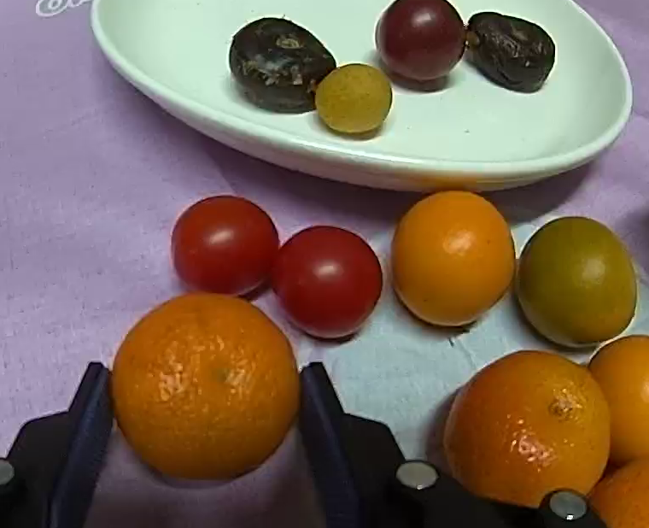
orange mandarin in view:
yes
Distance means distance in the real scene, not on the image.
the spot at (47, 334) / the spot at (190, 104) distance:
8.0cm
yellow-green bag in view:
no
